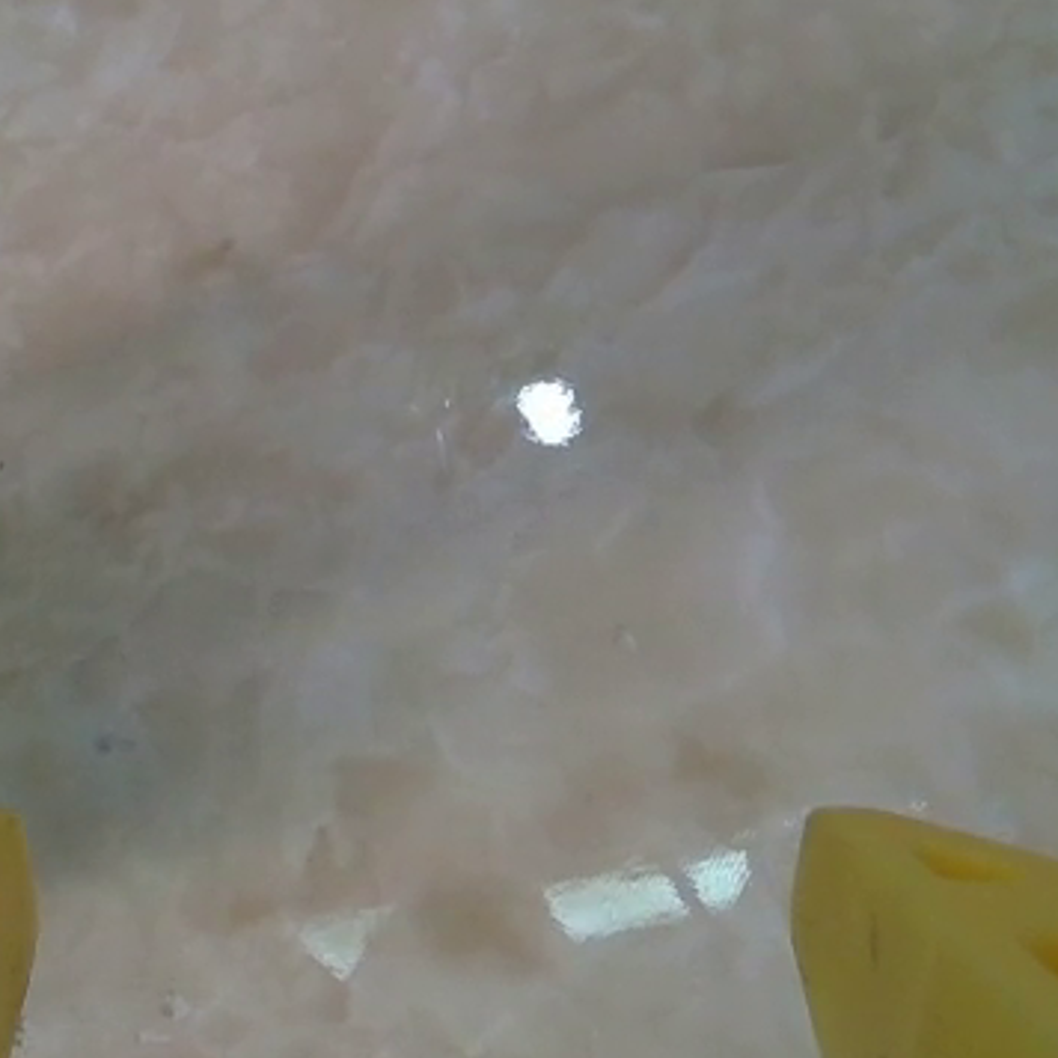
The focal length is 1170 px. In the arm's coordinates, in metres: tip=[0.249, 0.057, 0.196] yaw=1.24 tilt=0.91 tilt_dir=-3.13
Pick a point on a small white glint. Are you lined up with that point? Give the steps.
Small white glint: pixel (548, 411)
Going straight down, the gripper lands at: (746, 882)
Gap right in the image ~ -0.039 m
Gap up in the image ~ 0.116 m
Image right, in the arm's axes = (cos(yaw), sin(yaw)) = (cos(1.24), sin(1.24)) = (0.325, 0.946)
Image up, in the arm's axes = (-sin(yaw), cos(yaw)) = (-0.946, 0.325)
Move = gap right * image right + gap up * image up = -0.039 * (0.325, 0.946) + 0.116 * (-0.946, 0.325) = (-0.122, 0.001) m
New position = tip + move = (0.249, 0.057) + (-0.122, 0.001) = (0.127, 0.058) m
Distance to move = sqrt((-0.122)**2 + 0.001**2) = 0.122 m
Lined up (within 0.02 m)? 0.122 >= 0.02, so no
